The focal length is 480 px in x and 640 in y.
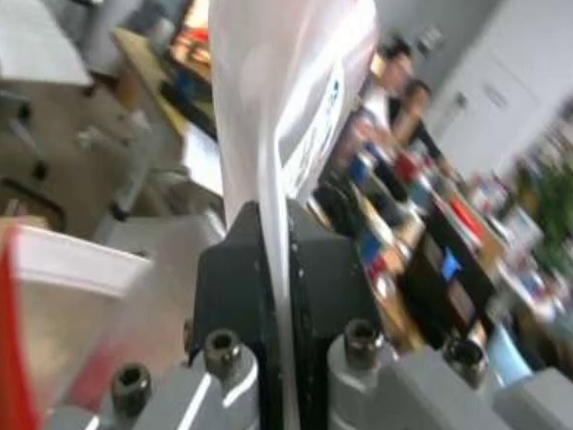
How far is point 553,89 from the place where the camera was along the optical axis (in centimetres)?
498.8

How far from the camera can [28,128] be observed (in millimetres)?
2064

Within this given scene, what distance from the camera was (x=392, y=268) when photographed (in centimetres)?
174.2

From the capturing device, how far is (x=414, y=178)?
2661mm

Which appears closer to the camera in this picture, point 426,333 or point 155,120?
point 155,120

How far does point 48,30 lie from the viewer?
70.92 inches

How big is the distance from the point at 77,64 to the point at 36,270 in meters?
1.747

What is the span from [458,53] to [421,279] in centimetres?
431.9

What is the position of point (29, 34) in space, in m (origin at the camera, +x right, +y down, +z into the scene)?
(-0.971, -0.512, 1.678)

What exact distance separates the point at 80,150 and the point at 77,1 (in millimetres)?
642

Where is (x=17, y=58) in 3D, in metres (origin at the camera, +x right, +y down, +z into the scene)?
(-0.934, -0.408, 1.535)

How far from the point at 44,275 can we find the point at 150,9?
6.241 ft

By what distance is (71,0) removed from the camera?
2402 mm

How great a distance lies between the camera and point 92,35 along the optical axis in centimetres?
263.5

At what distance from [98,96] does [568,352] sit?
3008 millimetres

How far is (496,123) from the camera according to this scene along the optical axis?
17.012ft

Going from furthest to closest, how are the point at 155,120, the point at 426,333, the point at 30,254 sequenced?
the point at 426,333
the point at 155,120
the point at 30,254

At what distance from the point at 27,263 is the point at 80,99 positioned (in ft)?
8.267

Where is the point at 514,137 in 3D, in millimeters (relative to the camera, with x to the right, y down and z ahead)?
(2317, -603, 5135)

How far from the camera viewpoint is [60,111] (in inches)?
92.25

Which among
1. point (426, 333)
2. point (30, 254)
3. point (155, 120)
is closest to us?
point (30, 254)

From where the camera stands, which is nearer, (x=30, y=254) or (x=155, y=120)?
(x=30, y=254)
